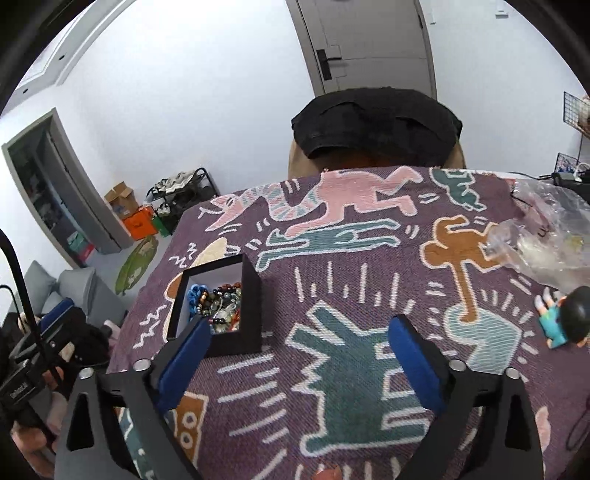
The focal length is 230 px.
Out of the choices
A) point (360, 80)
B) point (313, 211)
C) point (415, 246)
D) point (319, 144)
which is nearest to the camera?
point (415, 246)

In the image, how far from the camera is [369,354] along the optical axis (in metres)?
0.22

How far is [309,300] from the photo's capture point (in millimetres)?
287

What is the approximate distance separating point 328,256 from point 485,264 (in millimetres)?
239

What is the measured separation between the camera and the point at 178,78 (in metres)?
1.15

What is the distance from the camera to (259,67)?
1.14 m

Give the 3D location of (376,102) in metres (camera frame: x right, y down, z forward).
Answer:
(0.216, -0.422, 0.503)

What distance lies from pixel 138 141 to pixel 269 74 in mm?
1330

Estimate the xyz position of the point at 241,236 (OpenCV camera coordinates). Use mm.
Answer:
(-108, -34, 422)

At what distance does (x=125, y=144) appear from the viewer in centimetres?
151.6

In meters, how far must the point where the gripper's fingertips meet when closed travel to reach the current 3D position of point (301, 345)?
0.14

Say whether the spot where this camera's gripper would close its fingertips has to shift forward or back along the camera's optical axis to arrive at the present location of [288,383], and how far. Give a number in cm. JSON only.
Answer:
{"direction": "forward", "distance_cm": 8.8}

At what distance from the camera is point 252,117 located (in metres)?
1.42

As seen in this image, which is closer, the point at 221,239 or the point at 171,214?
the point at 221,239

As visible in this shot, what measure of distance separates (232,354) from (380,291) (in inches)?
7.84

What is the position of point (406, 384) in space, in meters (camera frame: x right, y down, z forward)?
(0.109, 0.131, 0.183)

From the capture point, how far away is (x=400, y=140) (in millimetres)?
491

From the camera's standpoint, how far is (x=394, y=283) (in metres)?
0.27

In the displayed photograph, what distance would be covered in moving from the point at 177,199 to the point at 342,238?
185.4 centimetres

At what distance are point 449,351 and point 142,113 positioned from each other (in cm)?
228.8

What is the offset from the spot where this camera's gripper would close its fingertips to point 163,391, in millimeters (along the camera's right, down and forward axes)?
(-49, 12, -71)

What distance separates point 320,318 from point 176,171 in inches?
80.67

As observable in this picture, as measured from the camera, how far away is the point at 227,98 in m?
1.31

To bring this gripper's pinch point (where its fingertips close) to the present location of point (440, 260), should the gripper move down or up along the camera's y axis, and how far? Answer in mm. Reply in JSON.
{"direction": "up", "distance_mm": 28}

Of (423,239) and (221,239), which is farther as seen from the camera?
(221,239)

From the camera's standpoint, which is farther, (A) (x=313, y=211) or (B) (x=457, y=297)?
(A) (x=313, y=211)

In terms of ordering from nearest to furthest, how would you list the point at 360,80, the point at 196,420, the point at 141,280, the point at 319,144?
the point at 196,420 → the point at 319,144 → the point at 360,80 → the point at 141,280
